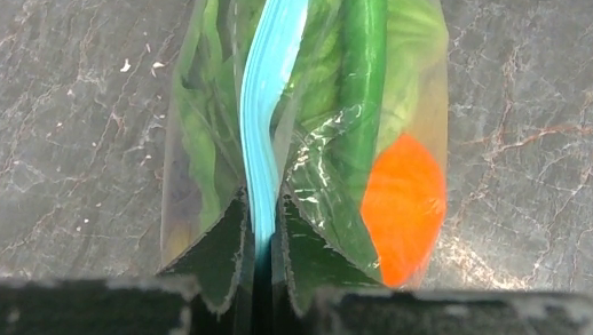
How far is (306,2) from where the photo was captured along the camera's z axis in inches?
4.80

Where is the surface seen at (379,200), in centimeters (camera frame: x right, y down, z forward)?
(3.3, 1.3, 19.9)

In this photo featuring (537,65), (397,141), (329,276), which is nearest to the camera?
(329,276)

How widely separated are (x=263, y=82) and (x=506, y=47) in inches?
11.76

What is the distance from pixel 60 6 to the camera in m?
0.384

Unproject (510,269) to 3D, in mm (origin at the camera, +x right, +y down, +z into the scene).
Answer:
(134, 64, 324)

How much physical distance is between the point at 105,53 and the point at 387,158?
0.874 ft

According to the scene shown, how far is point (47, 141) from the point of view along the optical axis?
13.99 inches

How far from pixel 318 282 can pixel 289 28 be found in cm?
6.7

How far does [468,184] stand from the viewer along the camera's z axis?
338 millimetres

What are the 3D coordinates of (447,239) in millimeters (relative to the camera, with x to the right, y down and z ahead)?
(97, 46, 330)

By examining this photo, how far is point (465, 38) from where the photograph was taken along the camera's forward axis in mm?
364

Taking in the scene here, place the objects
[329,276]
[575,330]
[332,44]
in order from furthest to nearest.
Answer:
[332,44] > [329,276] > [575,330]

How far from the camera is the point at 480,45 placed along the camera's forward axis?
36.3 cm

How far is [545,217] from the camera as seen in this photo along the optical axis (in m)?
0.331

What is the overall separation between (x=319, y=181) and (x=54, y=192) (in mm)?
257

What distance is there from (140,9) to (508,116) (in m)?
0.288

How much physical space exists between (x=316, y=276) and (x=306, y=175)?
0.079 metres

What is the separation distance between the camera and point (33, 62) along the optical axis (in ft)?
1.220

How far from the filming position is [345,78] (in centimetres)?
16.1

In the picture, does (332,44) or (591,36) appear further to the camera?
(591,36)

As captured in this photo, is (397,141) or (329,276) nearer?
(329,276)

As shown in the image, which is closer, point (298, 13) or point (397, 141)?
point (298, 13)
